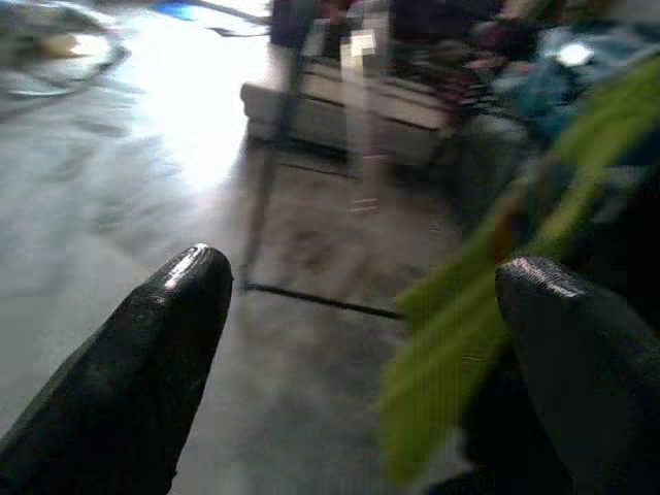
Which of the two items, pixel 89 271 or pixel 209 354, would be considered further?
pixel 89 271

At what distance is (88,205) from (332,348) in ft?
2.29

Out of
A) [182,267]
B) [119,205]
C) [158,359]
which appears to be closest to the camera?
[158,359]

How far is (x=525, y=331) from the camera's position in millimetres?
90

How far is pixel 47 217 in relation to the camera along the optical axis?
3.179 feet

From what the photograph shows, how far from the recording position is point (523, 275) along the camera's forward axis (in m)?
0.09

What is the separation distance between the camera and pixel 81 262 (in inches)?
35.58

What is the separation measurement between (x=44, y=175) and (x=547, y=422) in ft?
4.18

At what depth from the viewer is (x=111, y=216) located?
40.37 inches

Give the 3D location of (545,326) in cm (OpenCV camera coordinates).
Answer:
(4.2, 1.6, 8.2)

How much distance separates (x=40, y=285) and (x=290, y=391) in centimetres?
55.3

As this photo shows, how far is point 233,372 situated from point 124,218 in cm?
49.7

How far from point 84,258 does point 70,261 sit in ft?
0.09

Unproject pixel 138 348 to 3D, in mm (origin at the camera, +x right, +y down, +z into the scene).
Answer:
(-28, 15, 62)

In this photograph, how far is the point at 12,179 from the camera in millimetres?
1030

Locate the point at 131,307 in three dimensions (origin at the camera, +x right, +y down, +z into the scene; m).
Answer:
(-0.033, 0.011, 0.070)

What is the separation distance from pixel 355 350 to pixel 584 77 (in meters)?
0.85

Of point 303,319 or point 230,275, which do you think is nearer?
point 230,275

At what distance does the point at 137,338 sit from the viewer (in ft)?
0.21

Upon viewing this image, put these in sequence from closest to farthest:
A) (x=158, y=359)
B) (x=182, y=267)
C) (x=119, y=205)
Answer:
(x=158, y=359)
(x=182, y=267)
(x=119, y=205)

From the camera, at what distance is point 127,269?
91.9 centimetres

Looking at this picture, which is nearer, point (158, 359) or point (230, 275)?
point (158, 359)

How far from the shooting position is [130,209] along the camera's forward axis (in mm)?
1059
